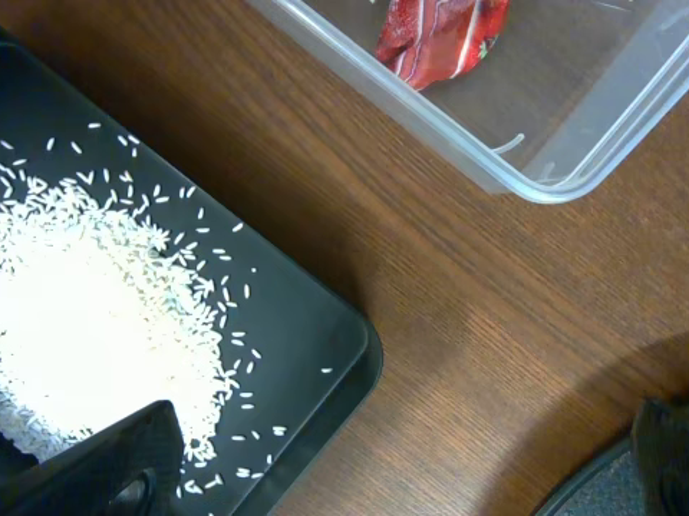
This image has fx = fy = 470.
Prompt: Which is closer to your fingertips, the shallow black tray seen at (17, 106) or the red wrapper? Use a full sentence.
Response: If you compare the shallow black tray seen at (17, 106) and the red wrapper, the one nearest the gripper jaws is the red wrapper.

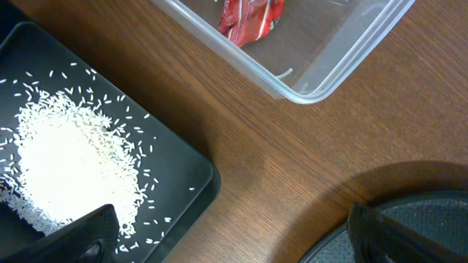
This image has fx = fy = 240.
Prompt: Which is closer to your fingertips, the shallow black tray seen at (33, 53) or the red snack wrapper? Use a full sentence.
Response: If you compare the shallow black tray seen at (33, 53) and the red snack wrapper, the one nearest the gripper jaws is the red snack wrapper.

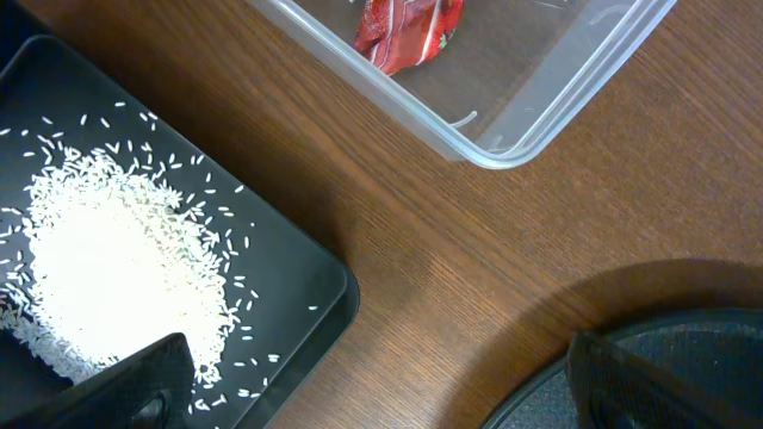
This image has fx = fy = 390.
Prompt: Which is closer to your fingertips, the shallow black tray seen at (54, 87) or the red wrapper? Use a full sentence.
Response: If you compare the shallow black tray seen at (54, 87) and the red wrapper, the one nearest the gripper jaws is the red wrapper.

